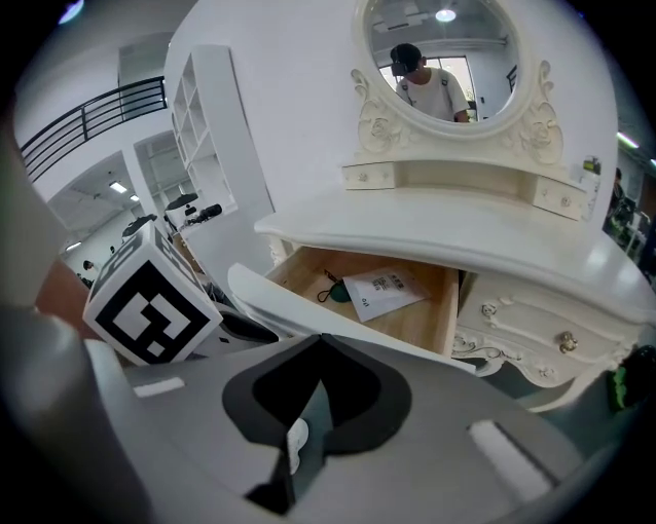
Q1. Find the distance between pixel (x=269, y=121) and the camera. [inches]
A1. 24.7 in.

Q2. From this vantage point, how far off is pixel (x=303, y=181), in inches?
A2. 29.4 in.

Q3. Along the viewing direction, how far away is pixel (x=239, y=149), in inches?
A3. 29.0 in.

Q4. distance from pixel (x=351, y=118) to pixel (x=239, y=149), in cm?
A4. 71.1 cm.

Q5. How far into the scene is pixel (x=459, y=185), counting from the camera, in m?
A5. 0.354 m.

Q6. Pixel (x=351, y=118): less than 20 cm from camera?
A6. No.

